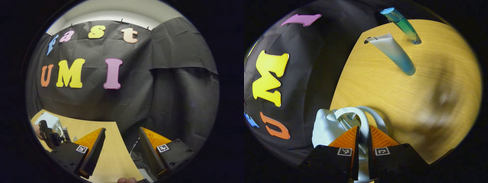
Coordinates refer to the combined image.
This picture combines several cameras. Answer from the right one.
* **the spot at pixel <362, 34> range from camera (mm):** 439
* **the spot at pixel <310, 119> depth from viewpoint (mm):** 420
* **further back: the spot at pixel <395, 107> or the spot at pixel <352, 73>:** spot at pixel <352, 73>
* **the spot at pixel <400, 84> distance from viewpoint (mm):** 195
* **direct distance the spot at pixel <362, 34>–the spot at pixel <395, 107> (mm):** 567
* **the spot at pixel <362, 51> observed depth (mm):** 353
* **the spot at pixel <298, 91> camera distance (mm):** 332
